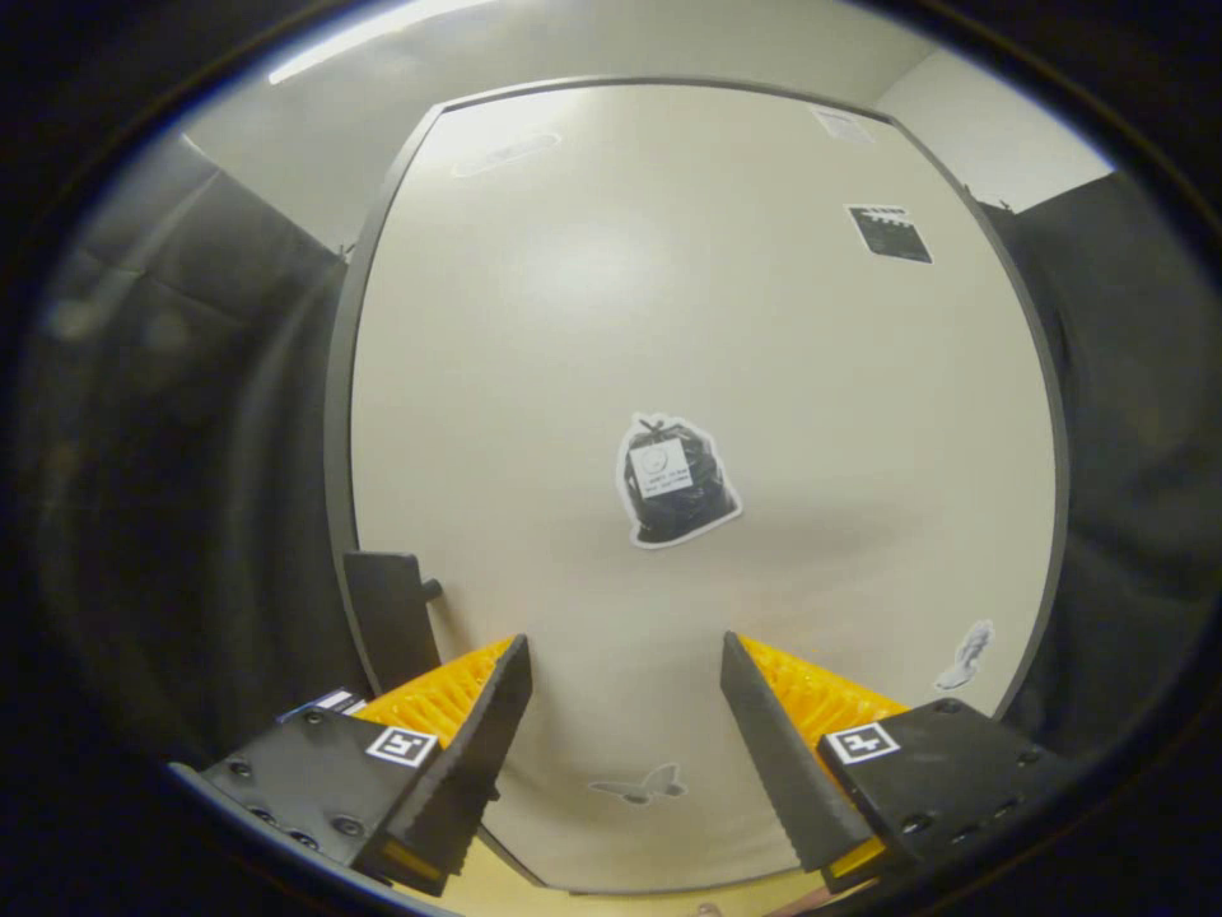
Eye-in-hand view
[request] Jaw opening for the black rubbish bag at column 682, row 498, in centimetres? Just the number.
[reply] 3.4
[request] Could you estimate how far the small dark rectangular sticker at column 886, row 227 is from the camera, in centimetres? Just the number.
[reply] 14.5
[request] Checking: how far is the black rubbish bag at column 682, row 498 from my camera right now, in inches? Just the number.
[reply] 5.8
